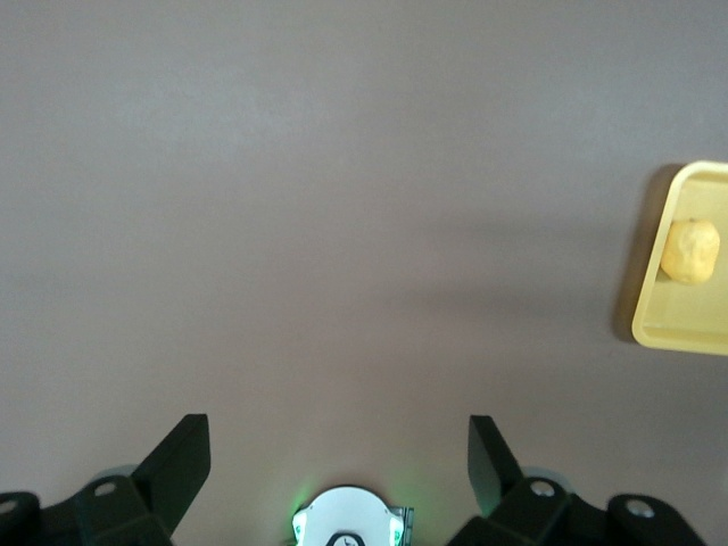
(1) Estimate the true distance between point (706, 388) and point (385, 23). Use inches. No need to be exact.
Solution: 28 in
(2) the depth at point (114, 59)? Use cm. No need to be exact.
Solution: 59 cm
